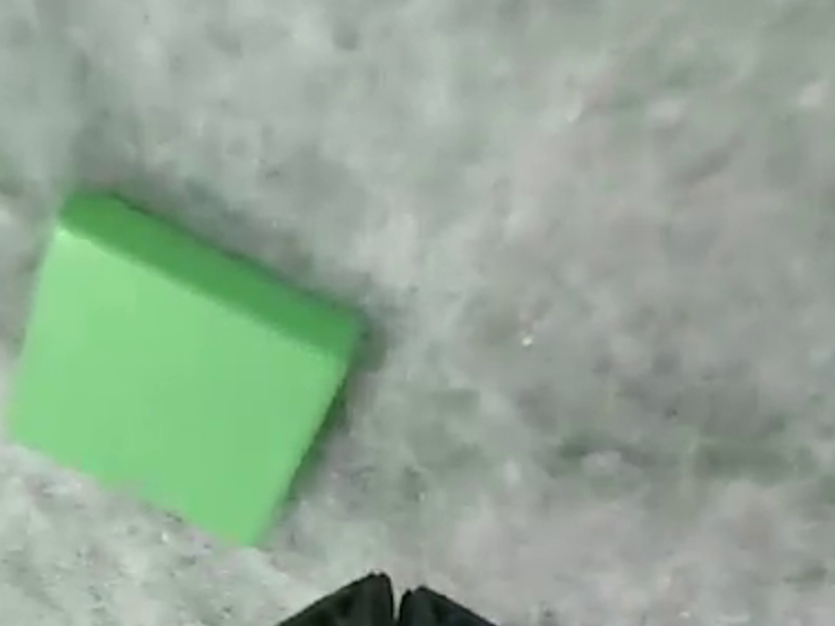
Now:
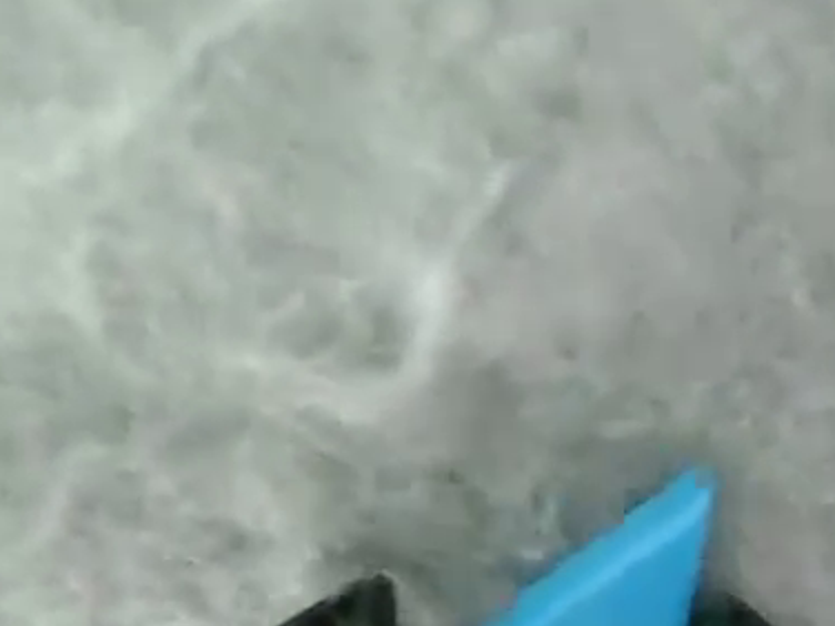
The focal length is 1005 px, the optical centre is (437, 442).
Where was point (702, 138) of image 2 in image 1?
out of view
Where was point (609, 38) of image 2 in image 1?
out of view
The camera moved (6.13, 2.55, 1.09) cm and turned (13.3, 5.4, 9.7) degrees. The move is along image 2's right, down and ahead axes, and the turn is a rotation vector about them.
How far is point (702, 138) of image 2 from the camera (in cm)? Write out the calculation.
Match in image 1: out of view, so can't triangulate
Depth by eye ≈ 9.9 cm
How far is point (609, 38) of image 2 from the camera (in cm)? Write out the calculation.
Match in image 1: out of view, so can't triangulate
Depth by eye ≈ 9.6 cm
